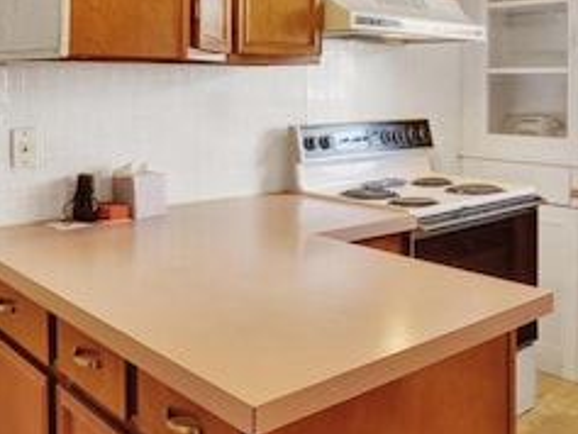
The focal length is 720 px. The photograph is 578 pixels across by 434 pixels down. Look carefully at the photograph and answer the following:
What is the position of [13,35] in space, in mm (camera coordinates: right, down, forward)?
(-680, -469, 1919)

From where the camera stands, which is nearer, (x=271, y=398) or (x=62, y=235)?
(x=271, y=398)

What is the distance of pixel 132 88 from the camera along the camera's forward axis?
245cm

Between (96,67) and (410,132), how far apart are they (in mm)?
1446

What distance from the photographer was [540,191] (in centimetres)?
315

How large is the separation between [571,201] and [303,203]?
1277 mm

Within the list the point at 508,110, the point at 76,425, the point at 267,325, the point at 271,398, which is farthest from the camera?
the point at 508,110

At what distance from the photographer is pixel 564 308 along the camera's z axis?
3.12 meters

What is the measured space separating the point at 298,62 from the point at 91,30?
106 centimetres

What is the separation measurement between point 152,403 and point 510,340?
67cm

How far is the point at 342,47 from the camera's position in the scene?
300 centimetres

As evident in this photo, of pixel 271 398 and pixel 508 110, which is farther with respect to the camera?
pixel 508 110

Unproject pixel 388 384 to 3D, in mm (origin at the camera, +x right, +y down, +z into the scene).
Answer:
(172, 271, 1227)

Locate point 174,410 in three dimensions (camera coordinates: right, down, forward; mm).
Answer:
(-172, 305, 1281)

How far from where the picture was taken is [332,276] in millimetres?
1598

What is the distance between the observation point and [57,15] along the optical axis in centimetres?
175

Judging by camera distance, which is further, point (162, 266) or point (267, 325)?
point (162, 266)

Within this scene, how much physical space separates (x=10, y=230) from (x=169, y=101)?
649 millimetres

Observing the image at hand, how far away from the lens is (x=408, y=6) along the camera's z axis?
2638 mm

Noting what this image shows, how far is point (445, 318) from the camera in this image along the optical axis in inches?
50.3

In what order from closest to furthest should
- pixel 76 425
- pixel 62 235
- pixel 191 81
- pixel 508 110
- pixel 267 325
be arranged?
pixel 267 325 → pixel 76 425 → pixel 62 235 → pixel 191 81 → pixel 508 110

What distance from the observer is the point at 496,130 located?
11.1 ft

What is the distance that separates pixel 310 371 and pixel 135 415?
18.6 inches
